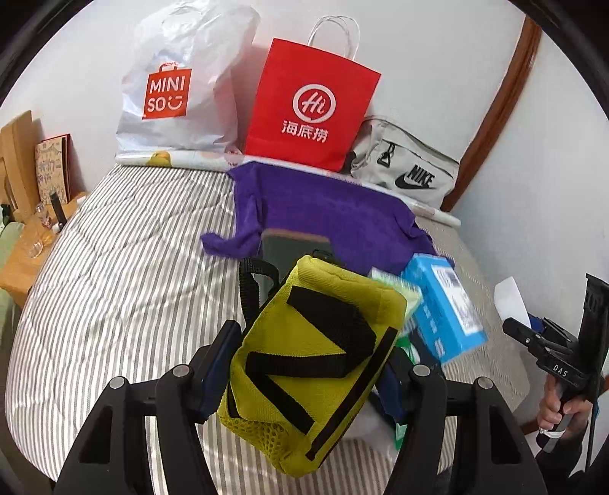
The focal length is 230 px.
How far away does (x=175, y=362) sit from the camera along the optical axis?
179 mm

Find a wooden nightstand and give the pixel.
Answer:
[34, 243]

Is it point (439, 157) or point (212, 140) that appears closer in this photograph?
point (212, 140)

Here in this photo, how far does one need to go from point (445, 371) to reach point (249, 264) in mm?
307

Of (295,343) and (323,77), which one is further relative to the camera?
(323,77)

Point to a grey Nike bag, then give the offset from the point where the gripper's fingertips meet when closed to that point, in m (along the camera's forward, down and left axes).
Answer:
[411,167], offset (0.359, -0.270, -0.270)

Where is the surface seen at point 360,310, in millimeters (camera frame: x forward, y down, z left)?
(95, 20, -25)

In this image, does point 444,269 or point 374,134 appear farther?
point 374,134

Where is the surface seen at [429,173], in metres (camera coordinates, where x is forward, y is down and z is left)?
(0.506, -0.236, -0.334)

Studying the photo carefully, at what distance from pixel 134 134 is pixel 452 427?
696 mm

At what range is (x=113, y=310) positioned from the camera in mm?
183

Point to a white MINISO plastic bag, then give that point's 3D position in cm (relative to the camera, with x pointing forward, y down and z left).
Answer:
(175, 88), at (26.1, -29.0, 20.6)

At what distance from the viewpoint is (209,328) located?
0.21 metres

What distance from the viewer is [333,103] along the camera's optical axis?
1.259 ft

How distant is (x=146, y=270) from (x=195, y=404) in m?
0.22

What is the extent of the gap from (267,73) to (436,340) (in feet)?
1.70

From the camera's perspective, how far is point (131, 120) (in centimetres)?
27.9

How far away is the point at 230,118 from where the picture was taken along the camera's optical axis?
376 mm

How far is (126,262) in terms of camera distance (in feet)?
0.73

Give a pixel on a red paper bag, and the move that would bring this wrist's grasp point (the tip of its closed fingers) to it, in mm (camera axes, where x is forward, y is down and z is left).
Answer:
(308, 106), offset (256, -345, -15)

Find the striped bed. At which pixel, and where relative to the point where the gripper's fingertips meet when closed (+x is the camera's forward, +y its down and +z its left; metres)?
(126,289), offset (0.073, -0.007, 0.192)

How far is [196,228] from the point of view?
293 millimetres
